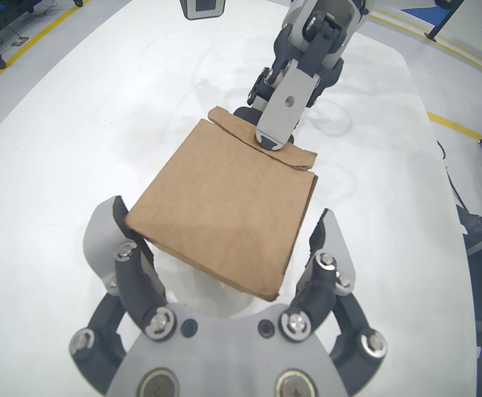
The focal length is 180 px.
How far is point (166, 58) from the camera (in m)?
0.256
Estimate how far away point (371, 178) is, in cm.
22.5
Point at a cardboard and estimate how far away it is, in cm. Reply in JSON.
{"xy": [226, 204], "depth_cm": 9.7}
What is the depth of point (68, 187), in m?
0.169
